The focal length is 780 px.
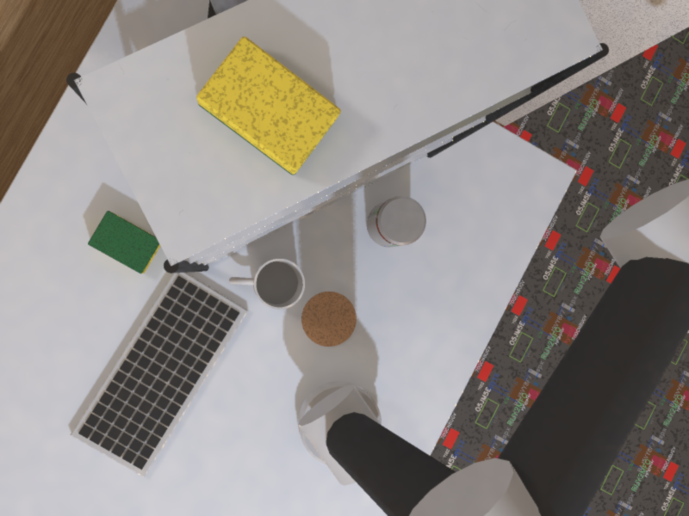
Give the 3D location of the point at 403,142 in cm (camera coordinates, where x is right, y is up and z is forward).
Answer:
(4.9, 9.6, 64.2)

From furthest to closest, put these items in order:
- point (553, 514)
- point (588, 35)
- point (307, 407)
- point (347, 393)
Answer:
point (307, 407)
point (347, 393)
point (588, 35)
point (553, 514)

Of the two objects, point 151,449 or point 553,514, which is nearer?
point 553,514

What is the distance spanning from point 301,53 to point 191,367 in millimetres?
693

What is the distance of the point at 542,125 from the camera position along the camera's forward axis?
204.4cm

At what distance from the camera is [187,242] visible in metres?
0.617

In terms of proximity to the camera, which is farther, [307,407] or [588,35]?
[307,407]

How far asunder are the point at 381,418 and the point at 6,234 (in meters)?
0.652

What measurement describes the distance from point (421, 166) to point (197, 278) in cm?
40.4

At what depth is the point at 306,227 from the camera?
124.4 cm

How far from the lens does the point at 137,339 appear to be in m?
1.192

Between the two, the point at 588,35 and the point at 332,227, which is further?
the point at 332,227

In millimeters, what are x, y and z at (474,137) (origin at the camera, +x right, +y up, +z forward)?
(214, 200, 1283)

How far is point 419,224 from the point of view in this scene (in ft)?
3.793

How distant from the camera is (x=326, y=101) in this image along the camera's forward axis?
61.0 cm

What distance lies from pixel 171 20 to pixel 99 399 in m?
0.600

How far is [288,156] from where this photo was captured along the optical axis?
23.81 inches

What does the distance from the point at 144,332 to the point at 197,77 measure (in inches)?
25.78

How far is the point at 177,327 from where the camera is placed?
1.198 m

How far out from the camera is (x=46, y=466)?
118.5 cm

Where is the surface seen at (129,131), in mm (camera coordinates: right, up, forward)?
(-170, 100, 613)

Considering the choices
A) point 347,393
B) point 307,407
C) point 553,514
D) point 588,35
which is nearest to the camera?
point 553,514

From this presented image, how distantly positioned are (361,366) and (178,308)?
0.304 metres
